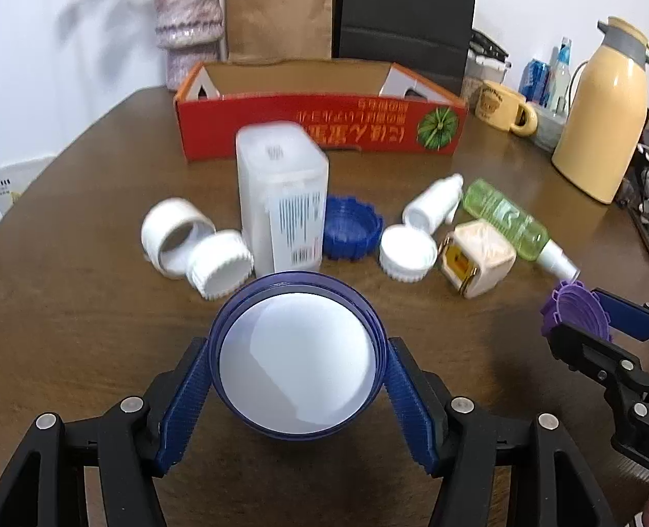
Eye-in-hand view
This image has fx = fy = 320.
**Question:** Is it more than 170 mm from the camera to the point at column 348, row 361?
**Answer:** Nope.

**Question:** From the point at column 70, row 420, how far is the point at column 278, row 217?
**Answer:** ~160 mm.

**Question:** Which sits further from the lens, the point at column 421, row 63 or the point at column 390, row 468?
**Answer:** The point at column 421, row 63.

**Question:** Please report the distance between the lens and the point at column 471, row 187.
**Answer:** ~260 mm.

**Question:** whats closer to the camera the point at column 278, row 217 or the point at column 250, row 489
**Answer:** The point at column 250, row 489.

